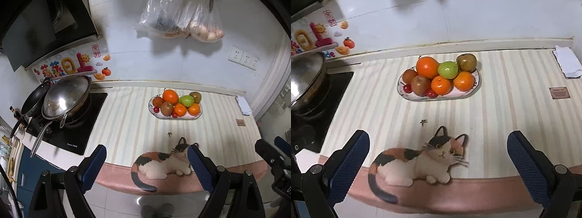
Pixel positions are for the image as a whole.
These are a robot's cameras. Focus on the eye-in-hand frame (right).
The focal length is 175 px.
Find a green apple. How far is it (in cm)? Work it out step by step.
Position in the image: (448, 69)
Edges: (437, 70), (459, 70)
Size in pixels = 459 − 437 = 22 px
Physical size ≈ 6.4 cm
Depth = focal length × physical size ÷ size in pixels = 175 × 6.4 ÷ 22 = 50.9 cm
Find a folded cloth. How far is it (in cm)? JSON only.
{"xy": [568, 61], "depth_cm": 51.5}
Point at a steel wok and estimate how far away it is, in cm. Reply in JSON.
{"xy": [297, 83], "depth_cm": 50.1}
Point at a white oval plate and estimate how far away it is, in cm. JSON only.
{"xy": [474, 87], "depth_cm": 52.3}
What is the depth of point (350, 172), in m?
0.083
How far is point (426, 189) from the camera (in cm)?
37.0
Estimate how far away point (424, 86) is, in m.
0.525
